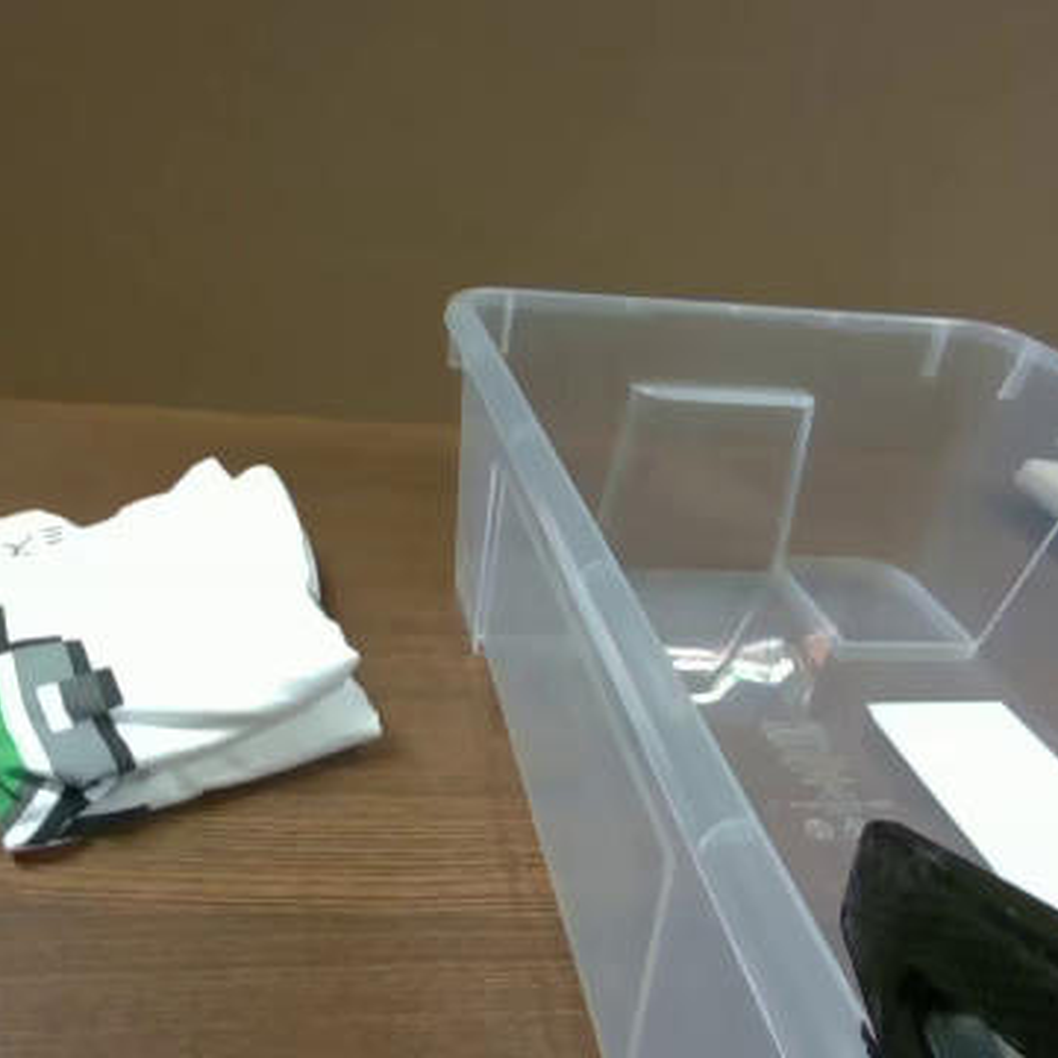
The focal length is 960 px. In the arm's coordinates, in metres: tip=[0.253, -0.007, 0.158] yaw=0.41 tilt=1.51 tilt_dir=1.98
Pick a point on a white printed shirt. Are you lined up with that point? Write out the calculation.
White printed shirt: at (142, 648)
Where the gripper would land, going straight down: below the picture
Offset right in the picture ≈ -0.077 m
Offset up in the picture ≈ 0.208 m
Picture right, in the arm's axes = (cos(yaw), sin(yaw)) = (cos(0.41), sin(0.41)) = (0.917, 0.399)
Picture up, in the arm's axes = (-sin(yaw), cos(yaw)) = (-0.399, 0.917)
Move = offset right * picture right + offset up * picture up = -0.077 * (0.917, 0.399) + 0.208 * (-0.399, 0.917) = (-0.154, 0.160) m
New position = tip + move = (0.253, -0.007) + (-0.154, 0.160) = (0.099, 0.153) m
Length of the move = sqrt((-0.154)^2 + 0.160^2) = 0.222 m
Lined up (within 0.02 m)? 0.222 >= 0.02, so no
